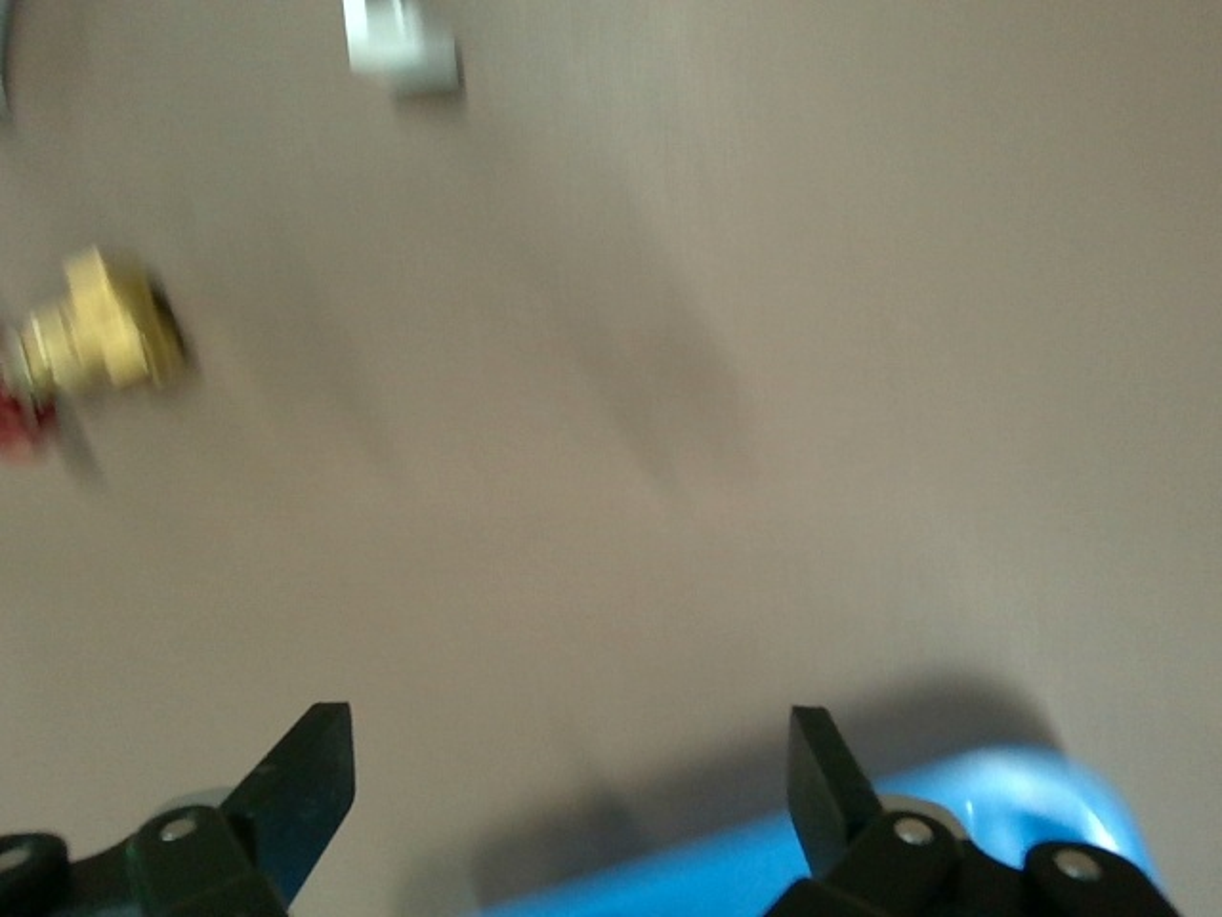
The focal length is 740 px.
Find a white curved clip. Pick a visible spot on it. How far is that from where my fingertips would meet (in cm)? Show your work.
Where the fingertips would meet: at (570, 746), depth ≈ 16.4 cm
White curved clip: at (401, 46), depth ≈ 22.6 cm
Forward = object depth − fingertip depth = 22.6 − 16.4 = 6.2 cm
Right of the fingertips ≈ -5.6 cm
Down from the fingertips ≈ -19.2 cm
Total distance = √(forward² + right² + down²) = √(6.2² + (-5.6)² + (-19.2)²) = 20.9 cm
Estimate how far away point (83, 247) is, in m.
0.272
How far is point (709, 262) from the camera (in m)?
0.240
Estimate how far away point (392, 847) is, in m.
0.290
